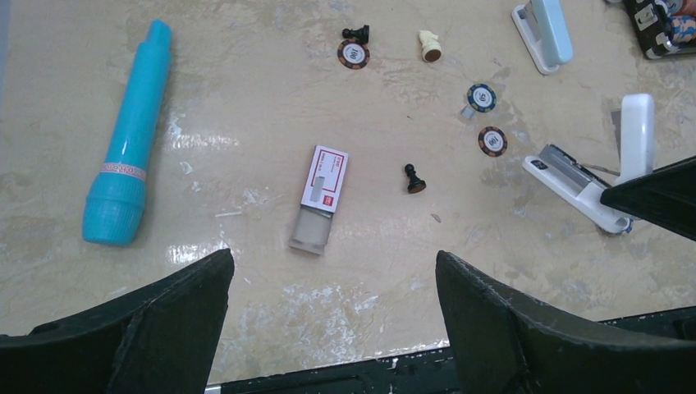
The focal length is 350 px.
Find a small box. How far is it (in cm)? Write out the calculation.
Pixel: (322, 185)
Edge pixels: (305, 251), (333, 149)
Apparent span = √((333 - 305)² + (251 - 149)²) = 106 px
Physical span ≈ 11.1 cm
Depth = focal length × physical span / apparent span = 350 × 11.1 / 106 = 36.7 cm
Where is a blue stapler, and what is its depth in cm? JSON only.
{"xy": [535, 26], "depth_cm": 47.0}
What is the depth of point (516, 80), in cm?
47.2
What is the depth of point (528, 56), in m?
0.486
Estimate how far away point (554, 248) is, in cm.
43.1
